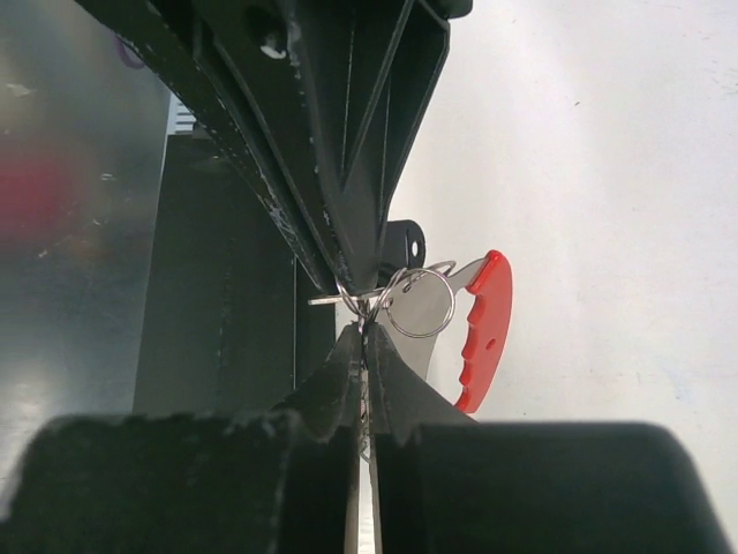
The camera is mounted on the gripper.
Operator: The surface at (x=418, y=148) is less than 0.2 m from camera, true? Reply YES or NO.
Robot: NO
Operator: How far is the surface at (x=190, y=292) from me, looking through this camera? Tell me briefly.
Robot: Around 0.39 m.
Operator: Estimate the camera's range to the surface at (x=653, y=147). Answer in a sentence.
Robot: The depth is 0.48 m.
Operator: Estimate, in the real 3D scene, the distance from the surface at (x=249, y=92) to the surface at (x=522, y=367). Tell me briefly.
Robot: About 0.36 m apart.
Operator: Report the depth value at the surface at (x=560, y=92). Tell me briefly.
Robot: Somewhere near 0.50 m.
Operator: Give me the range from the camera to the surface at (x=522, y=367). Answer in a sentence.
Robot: It's 0.39 m away.
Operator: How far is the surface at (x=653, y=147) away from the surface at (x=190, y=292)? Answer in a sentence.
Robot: I'd say 0.49 m.
